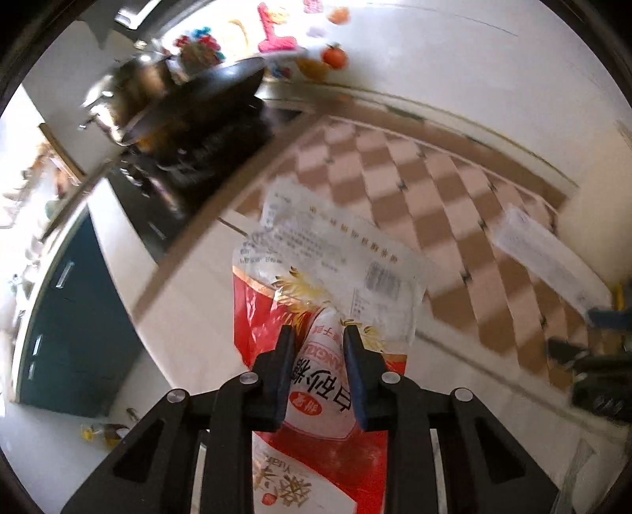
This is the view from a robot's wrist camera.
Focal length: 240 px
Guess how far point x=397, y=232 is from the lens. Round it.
I'd say 30 centimetres.
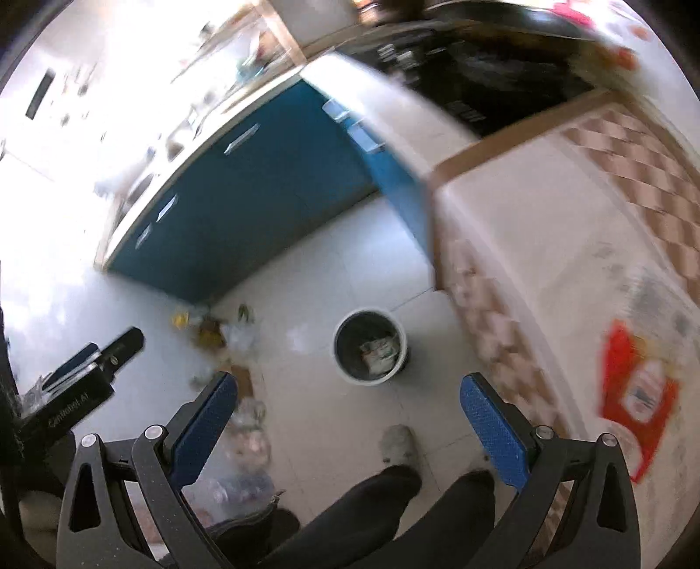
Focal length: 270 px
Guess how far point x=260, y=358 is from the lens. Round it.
I'd say 132 centimetres.
